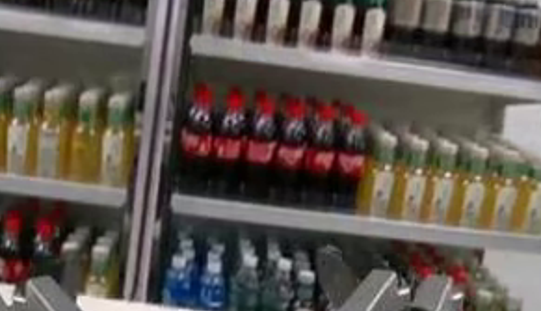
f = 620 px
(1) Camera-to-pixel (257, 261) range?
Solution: Depth: 1.47 m.
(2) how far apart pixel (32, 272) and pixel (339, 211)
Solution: I get 0.71 m.
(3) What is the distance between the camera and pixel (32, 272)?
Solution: 1.35 m from the camera.
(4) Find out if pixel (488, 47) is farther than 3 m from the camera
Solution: Nope.
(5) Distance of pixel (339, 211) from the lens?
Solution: The camera is 1.42 m from pixel (339, 211).
